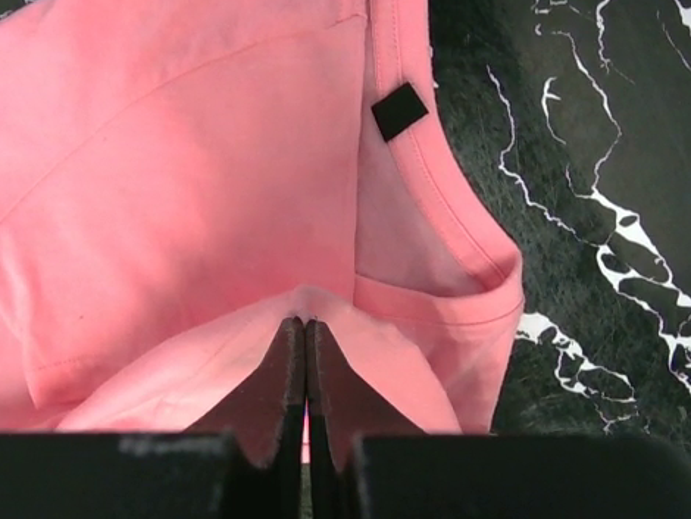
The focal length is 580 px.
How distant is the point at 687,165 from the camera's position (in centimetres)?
24.6

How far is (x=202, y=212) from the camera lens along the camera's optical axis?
0.823 feet

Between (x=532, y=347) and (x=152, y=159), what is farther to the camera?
(x=532, y=347)

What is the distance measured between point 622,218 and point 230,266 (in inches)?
6.81

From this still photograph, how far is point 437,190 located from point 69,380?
0.201 m

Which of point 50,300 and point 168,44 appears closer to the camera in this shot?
point 168,44

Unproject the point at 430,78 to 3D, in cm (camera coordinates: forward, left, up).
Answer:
(23.4, -3.4, 7.3)

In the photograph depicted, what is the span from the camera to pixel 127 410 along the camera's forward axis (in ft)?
0.830

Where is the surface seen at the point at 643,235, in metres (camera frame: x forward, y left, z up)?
(0.256, -0.129, 0.010)

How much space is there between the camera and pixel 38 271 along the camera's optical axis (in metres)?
0.257

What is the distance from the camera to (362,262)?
0.852ft

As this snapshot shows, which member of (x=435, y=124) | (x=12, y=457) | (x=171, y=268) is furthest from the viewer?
(x=171, y=268)

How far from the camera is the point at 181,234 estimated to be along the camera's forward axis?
0.835 feet

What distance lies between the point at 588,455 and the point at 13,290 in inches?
11.06

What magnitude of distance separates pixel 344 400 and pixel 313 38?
0.169 meters

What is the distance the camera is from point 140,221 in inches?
9.94

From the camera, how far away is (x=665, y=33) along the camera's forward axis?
0.229 meters

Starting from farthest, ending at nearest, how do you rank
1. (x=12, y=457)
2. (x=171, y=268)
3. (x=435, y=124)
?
1. (x=171, y=268)
2. (x=435, y=124)
3. (x=12, y=457)

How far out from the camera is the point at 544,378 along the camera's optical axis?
281mm

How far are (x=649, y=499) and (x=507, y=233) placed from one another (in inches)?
9.16

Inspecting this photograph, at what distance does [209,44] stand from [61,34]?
2.38 inches

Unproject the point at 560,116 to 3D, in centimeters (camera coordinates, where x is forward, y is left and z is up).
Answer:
(24.1, -8.8, 5.9)

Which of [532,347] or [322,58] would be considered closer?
[322,58]
